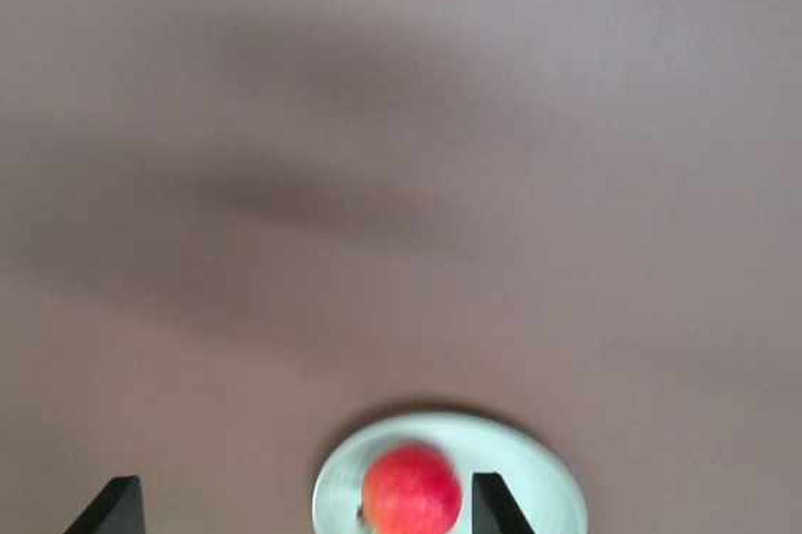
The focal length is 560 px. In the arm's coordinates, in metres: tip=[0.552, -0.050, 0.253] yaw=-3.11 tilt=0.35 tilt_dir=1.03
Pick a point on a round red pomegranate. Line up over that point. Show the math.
Round red pomegranate: at (413, 494)
Where the gripper would land: (394, 224)
Error right in the image ≈ 0.025 m
Error up in the image ≈ -0.199 m
Image right, in the arm's axes = (cos(yaw), sin(yaw)) = (cos(-3.11), sin(-3.11)) = (-1.000, -0.032)
Image up, in the arm's axes = (-sin(yaw), cos(yaw)) = (0.032, -1.000)
Move = error right × image right + error up × image up = 0.025 × (-1.000, -0.032) + (-0.199) × (0.032, -1.000) = (-0.031, 0.198) m
Goal = tip + move = (0.552, -0.050) + (-0.031, 0.198) = (0.521, 0.148) m
Length of the move = √((-0.031)² + 0.198²) = 0.200 m
Lined up before the move (within 0.02 m)? 0.200 ≥ 0.02, so no
